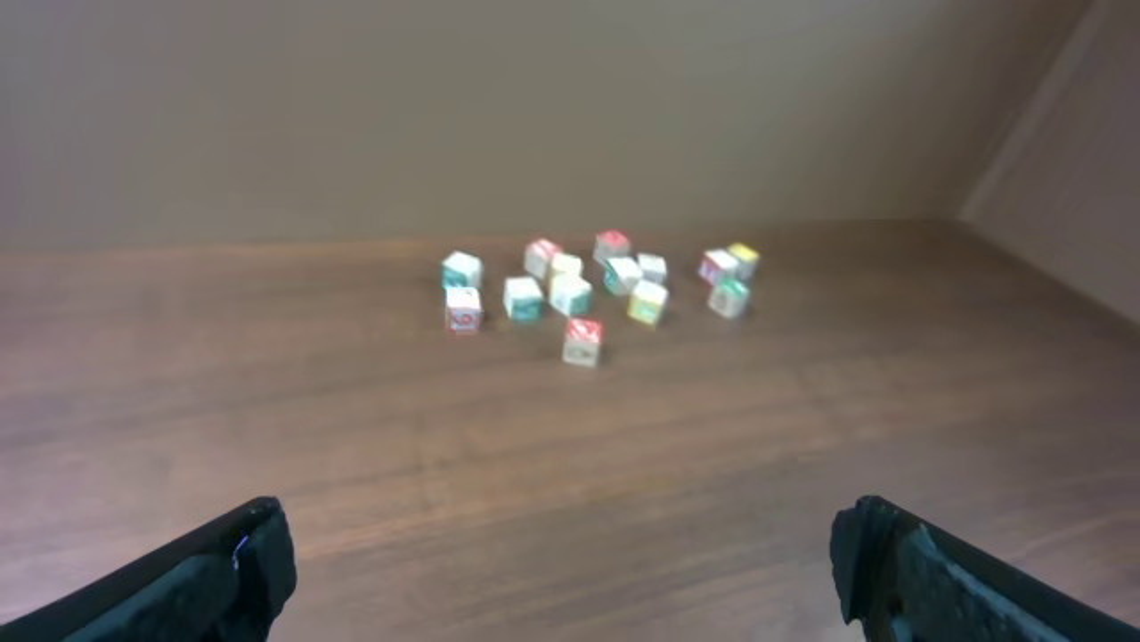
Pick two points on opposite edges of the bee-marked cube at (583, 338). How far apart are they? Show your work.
Actual size ≈ 4.2 cm
Opposite edges: (579, 365), (586, 319)
Size in pixels = √((586 − 579)² + (365 − 319)²) = 47 px
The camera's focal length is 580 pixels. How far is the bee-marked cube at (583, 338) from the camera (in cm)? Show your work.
Depth = focal length × actual size ÷ size in pixels = 580 × 4.2 ÷ 47 = 51.8 cm
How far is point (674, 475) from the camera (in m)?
0.449
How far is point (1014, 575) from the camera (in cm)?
6.7
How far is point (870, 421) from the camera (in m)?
0.533
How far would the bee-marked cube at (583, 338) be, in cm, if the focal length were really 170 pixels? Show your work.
Depth = focal length × actual size ÷ size in pixels = 170 × 4.2 ÷ 47 = 15.2 cm
